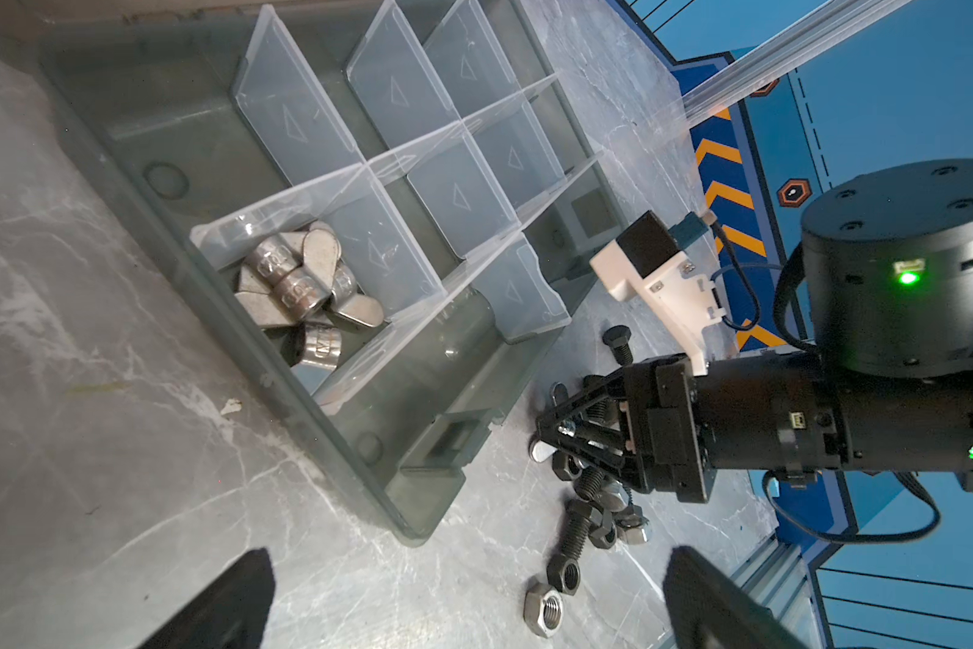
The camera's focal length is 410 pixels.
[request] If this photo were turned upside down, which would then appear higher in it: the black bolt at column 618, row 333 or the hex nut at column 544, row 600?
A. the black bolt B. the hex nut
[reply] B.
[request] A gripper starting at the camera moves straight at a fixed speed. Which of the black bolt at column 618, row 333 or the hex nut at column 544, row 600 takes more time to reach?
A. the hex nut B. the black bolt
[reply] B.
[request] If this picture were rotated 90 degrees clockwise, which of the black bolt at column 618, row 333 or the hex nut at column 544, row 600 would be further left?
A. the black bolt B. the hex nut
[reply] B.
